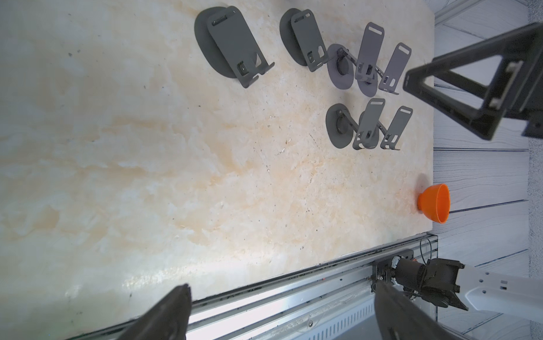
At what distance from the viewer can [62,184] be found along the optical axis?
18.7 cm

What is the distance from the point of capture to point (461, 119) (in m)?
0.151

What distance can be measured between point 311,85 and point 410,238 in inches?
20.01

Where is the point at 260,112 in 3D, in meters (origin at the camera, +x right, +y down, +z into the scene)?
(-0.015, -0.080, 0.302)

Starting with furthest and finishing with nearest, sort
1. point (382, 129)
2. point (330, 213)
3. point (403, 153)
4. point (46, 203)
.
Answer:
point (403, 153) → point (382, 129) → point (330, 213) → point (46, 203)

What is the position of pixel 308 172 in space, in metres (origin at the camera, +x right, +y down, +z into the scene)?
(0.067, 0.005, 0.350)

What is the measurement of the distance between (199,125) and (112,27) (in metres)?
0.117

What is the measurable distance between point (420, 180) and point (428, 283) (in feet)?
1.039

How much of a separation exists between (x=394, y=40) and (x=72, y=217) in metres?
0.713

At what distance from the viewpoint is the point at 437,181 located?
670 millimetres

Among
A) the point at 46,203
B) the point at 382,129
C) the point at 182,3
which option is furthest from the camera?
the point at 382,129

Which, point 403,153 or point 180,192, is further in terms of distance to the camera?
point 403,153

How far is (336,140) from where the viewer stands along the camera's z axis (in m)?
0.391

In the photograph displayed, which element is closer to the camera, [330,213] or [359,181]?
[330,213]

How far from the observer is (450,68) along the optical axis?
0.489ft

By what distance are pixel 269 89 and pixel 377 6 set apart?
0.397m

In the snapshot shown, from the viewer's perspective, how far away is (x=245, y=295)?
0.920 feet

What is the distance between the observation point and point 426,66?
6.22 inches

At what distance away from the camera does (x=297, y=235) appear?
33.3 centimetres

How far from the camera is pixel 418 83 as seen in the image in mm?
166

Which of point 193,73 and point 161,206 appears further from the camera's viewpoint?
point 193,73

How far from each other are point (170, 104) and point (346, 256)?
40.1 centimetres

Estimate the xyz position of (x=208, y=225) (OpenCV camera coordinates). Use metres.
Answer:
(-0.081, 0.068, 0.255)
